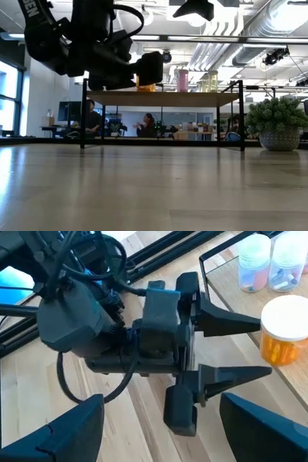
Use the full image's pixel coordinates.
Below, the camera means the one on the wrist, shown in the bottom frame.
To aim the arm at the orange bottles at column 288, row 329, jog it 5 inches to the right and 0 inches up.
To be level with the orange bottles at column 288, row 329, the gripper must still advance 4 inches.
